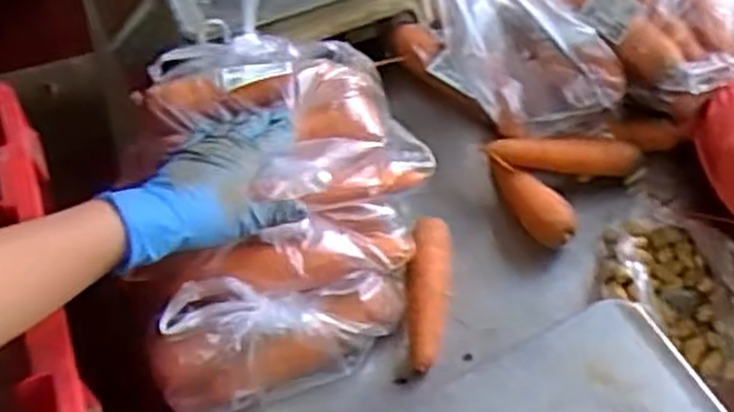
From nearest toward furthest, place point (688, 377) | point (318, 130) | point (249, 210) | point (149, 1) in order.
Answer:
1. point (688, 377)
2. point (249, 210)
3. point (318, 130)
4. point (149, 1)

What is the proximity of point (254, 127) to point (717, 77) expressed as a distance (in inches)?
15.84

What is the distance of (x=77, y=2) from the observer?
1798 mm

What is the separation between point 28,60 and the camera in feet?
6.427

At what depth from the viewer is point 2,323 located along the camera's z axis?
49.4 cm

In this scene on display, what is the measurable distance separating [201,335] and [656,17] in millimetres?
466

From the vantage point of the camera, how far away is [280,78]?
0.701 m

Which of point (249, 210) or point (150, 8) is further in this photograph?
point (150, 8)

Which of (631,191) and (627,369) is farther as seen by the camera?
(631,191)

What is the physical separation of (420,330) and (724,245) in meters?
0.256

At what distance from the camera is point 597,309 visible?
0.567 metres

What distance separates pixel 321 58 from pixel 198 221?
23.3cm

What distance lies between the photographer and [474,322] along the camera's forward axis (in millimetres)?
688

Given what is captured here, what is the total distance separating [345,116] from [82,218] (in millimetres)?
233

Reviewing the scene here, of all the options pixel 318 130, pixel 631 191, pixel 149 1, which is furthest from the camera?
pixel 149 1

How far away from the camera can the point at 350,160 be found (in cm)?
67.0

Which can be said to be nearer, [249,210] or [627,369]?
[627,369]

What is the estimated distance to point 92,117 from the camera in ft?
6.685

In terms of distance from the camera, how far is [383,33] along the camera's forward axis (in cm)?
86.9

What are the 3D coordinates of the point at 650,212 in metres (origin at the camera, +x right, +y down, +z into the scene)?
(0.254, 0.006, 0.710)

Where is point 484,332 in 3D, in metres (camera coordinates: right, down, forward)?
(0.100, 0.108, 0.683)

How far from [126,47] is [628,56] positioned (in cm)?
53.1

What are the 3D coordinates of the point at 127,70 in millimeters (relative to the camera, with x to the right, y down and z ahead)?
(-258, -147, 900)
